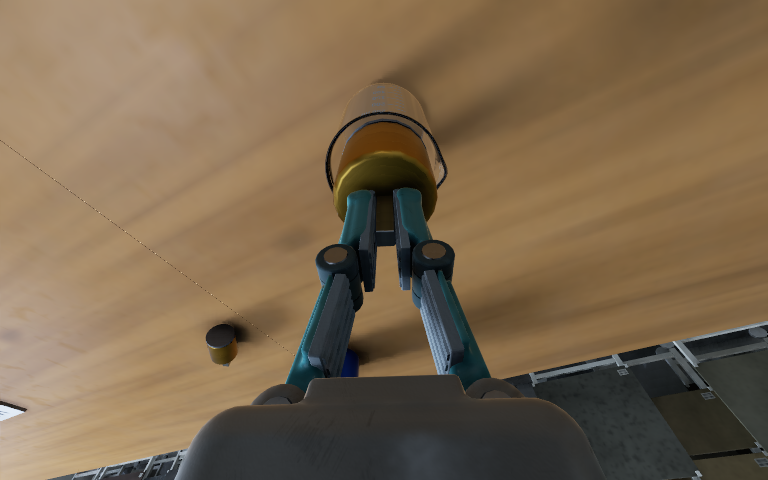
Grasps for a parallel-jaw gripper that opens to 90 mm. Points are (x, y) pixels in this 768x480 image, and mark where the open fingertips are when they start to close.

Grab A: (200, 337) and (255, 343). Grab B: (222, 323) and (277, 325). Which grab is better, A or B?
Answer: A

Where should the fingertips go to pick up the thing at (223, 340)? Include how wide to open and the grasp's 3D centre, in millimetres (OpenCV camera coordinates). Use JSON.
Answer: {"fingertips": [[198, 333], [256, 343]], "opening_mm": 77, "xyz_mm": [-222, 140, 414]}

